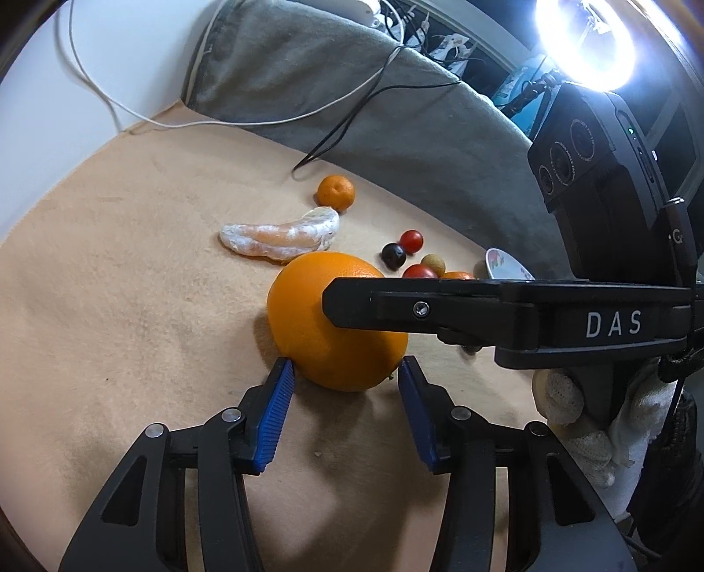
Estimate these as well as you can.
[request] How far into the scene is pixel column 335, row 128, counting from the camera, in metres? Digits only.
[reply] 0.294
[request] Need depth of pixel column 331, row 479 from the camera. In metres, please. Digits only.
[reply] 0.109
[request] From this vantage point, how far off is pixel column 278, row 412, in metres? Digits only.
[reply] 0.092
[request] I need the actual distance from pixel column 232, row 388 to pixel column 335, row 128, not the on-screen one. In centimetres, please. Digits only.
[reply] 31.0
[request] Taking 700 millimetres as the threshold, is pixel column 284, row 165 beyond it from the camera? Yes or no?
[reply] no
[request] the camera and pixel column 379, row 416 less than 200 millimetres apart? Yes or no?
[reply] yes
